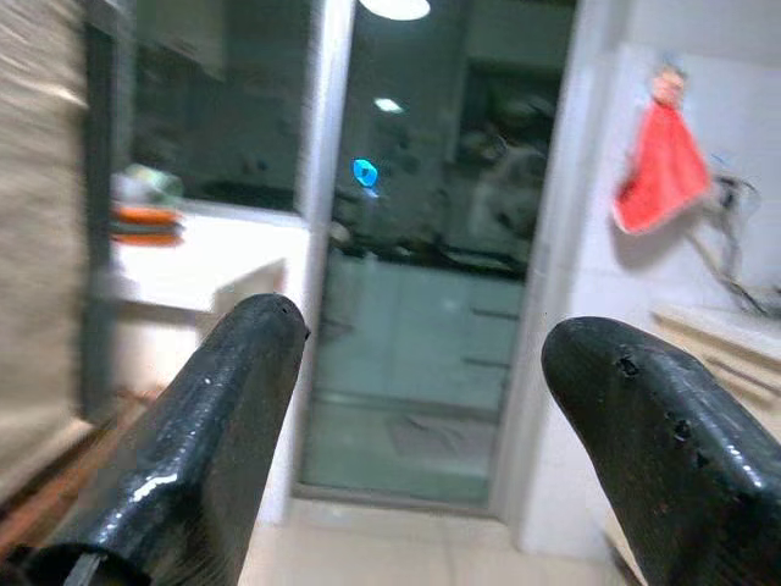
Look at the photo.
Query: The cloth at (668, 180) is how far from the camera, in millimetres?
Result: 935 mm
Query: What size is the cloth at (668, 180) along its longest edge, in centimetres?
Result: 20.6 cm
